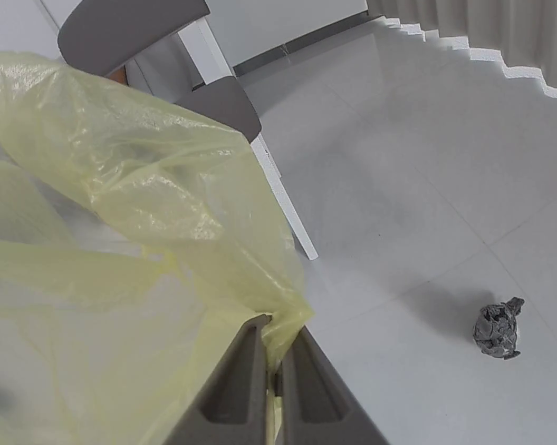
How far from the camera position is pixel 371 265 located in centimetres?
69.2

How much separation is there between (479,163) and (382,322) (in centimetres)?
56.4

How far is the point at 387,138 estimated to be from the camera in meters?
0.930

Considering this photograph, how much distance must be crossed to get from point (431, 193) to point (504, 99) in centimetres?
57.8

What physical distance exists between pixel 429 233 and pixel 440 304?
7.64 inches

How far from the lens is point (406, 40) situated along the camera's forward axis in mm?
1343

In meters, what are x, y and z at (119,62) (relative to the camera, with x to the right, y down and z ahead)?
(-0.418, -0.405, 0.568)

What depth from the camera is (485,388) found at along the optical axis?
43.6 centimetres

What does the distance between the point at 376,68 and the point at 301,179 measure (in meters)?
0.830

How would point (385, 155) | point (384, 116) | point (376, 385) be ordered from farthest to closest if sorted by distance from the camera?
point (384, 116), point (385, 155), point (376, 385)

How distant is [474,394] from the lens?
438mm

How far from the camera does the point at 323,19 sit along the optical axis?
1.641 meters

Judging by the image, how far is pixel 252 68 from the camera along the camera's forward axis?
182.2cm

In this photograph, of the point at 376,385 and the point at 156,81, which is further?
the point at 156,81

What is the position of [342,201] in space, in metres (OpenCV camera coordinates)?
(0.200, -0.063, 0.844)

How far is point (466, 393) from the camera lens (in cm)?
44.8

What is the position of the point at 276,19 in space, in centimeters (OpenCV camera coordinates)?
(-0.4, -140.6, 159.0)

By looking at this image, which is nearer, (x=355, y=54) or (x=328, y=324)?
(x=328, y=324)

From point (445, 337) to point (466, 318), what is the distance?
0.202 feet

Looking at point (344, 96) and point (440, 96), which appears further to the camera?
point (344, 96)

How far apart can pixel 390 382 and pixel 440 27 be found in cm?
161.4

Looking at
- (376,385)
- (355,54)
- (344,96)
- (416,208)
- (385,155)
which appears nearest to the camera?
(376,385)

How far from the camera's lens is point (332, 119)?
3.666ft
